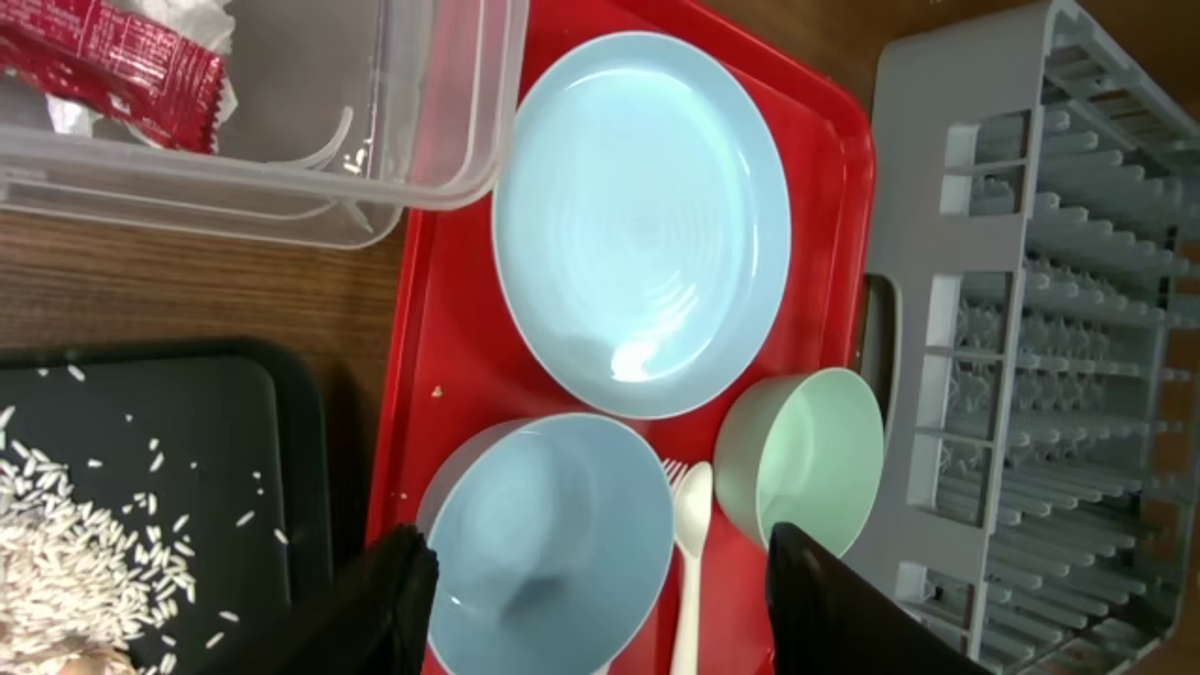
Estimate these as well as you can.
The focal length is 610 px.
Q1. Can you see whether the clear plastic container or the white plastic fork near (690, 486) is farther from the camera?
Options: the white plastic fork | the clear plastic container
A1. the white plastic fork

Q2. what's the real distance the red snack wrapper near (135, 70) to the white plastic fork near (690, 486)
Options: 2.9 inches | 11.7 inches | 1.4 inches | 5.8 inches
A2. 11.7 inches

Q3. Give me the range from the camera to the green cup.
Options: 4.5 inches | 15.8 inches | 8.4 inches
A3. 15.8 inches

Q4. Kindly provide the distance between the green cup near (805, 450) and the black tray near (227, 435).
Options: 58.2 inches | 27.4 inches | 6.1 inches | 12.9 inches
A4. 12.9 inches

